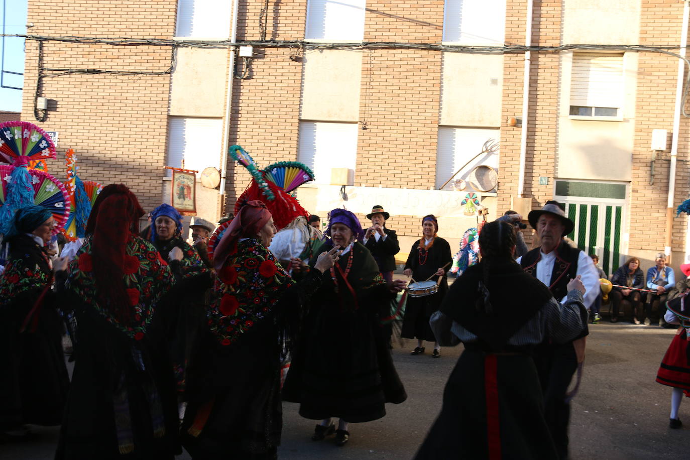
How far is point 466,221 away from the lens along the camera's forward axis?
1363cm

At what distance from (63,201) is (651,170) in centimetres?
1171

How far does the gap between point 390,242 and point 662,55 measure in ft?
28.2

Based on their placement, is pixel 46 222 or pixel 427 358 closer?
pixel 46 222

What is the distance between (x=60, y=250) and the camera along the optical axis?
10258mm

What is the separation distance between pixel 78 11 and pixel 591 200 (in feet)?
41.0

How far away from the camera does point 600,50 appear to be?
13500mm

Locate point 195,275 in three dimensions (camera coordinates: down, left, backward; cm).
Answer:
(33, 106, -441)

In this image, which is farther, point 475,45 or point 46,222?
point 475,45

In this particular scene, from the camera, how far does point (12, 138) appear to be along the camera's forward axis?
7.39 metres

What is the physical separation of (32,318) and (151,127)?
1019 cm

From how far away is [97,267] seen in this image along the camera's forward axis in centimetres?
393

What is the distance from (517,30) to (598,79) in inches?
81.7

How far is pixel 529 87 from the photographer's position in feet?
44.5

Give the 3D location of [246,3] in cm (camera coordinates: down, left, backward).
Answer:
(-519, 225, -1427)

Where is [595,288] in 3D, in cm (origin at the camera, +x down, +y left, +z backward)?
(40, -172, -429)

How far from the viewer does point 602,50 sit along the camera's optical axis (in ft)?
44.3

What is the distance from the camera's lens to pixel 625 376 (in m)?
7.83

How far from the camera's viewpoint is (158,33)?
47.1 ft

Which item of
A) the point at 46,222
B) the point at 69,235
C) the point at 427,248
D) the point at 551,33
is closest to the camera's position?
the point at 46,222

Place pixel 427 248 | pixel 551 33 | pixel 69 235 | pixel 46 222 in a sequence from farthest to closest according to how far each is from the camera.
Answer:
pixel 551 33
pixel 427 248
pixel 69 235
pixel 46 222

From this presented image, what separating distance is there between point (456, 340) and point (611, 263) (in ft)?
37.2

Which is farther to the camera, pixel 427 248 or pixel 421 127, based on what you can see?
pixel 421 127
